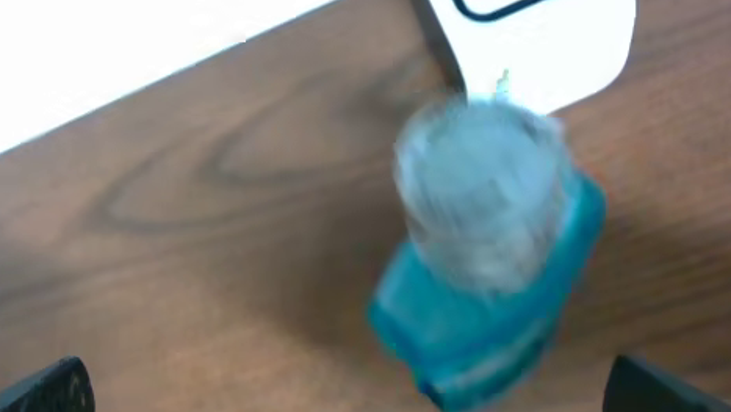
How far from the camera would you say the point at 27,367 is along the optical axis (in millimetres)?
301

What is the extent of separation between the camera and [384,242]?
0.282m

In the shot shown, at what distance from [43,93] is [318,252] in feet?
0.793

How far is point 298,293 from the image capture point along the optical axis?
28.0 centimetres

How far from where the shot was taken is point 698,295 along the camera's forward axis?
0.773 ft

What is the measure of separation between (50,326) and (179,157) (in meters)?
0.136

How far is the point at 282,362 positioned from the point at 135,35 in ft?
0.799

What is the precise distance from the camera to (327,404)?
0.824 ft

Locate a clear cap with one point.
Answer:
(487,262)

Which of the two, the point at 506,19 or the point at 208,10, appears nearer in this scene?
the point at 506,19

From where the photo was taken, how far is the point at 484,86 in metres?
0.267

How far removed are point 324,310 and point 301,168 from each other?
9.3 centimetres

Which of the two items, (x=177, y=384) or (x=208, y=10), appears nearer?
(x=177, y=384)

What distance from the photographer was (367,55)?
0.342 meters

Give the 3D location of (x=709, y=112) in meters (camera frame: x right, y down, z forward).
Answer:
(0.179, -0.049, 0.272)

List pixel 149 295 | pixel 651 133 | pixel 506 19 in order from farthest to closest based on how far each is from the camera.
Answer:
pixel 149 295, pixel 651 133, pixel 506 19

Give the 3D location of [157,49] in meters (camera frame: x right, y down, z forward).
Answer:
(-0.149, -0.112, 0.358)

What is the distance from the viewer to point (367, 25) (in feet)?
1.159
